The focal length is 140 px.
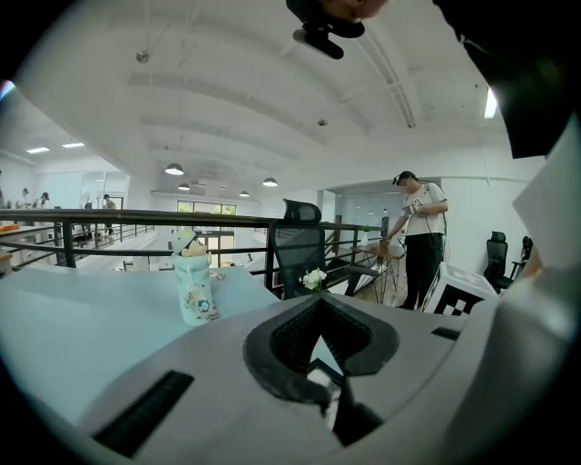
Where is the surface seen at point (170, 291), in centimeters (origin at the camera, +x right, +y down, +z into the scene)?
(-38.6, 21.8, 34.6)

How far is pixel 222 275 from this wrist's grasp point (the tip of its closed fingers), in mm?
516

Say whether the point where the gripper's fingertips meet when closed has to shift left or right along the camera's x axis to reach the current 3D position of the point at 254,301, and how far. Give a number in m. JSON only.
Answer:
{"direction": "left", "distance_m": 0.107}

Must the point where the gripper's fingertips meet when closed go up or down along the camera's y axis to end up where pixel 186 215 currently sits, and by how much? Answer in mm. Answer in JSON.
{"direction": "up", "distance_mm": 111}

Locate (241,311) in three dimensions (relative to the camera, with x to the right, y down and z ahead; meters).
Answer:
(-0.123, 0.239, 0.331)

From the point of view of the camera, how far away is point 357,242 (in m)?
1.85

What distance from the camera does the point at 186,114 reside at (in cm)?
245.6

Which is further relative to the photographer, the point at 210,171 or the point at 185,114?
the point at 210,171

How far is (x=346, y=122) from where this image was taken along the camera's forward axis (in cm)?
289.6

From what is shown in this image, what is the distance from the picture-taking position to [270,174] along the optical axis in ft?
20.56

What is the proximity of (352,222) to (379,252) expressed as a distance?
11.524 feet

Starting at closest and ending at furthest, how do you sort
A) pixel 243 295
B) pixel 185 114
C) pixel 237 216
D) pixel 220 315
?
pixel 220 315, pixel 243 295, pixel 237 216, pixel 185 114

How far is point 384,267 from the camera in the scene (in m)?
2.41

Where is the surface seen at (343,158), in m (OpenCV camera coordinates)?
(1.726, -2.035, 3.678)

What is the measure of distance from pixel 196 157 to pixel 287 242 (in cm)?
550.1

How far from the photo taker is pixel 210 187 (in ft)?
17.93

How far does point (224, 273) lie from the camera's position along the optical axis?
1.882 ft

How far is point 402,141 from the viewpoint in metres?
2.30

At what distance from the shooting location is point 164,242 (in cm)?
487.4

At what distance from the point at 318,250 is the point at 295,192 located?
184.09 inches

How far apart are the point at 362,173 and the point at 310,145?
212.8 centimetres

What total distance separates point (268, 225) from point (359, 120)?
12.041 ft

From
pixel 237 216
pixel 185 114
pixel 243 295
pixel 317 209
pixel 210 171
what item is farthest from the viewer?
pixel 210 171

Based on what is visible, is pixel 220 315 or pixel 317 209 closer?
pixel 220 315

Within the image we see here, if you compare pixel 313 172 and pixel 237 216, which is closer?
pixel 237 216

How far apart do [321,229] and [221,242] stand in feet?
19.18

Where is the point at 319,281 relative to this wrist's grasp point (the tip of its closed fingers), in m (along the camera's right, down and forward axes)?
(0.207, 0.314, 0.730)
